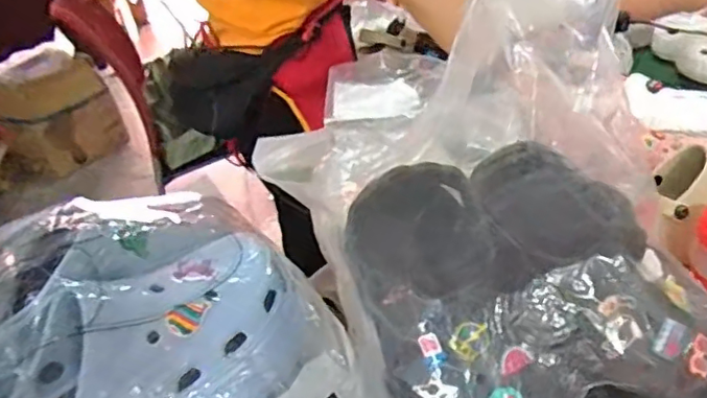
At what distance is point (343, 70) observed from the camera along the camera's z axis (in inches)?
22.74

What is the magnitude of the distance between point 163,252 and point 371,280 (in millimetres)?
150

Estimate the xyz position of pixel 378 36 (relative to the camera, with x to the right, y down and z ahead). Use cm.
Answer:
(5.6, -31.6, 124.3)

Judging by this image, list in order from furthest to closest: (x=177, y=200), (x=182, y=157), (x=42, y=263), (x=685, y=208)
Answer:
1. (x=182, y=157)
2. (x=685, y=208)
3. (x=177, y=200)
4. (x=42, y=263)

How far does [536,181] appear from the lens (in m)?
0.390

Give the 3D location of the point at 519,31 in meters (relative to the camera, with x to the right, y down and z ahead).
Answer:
(0.139, -0.136, 0.508)

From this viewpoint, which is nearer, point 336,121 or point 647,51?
point 336,121

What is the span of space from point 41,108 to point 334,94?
2.061 meters

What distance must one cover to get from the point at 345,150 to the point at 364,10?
1102 mm

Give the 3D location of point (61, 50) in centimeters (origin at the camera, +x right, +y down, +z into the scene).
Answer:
(-103.3, -51.6, 237.4)

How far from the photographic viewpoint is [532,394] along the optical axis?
0.350m

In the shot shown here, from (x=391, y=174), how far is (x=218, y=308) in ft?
0.485

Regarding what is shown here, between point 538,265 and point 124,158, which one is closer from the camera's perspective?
point 538,265

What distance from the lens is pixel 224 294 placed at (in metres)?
0.422

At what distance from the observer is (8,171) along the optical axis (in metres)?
2.182

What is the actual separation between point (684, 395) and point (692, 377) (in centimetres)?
1.3

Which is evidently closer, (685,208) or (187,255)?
(187,255)

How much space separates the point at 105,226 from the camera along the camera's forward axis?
42.5 centimetres

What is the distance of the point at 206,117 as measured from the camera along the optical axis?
155.7 cm

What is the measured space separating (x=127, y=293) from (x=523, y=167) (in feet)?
0.890

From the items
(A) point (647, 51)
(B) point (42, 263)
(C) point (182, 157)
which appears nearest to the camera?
(B) point (42, 263)

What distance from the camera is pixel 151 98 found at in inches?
67.21

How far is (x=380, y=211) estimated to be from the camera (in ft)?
1.312
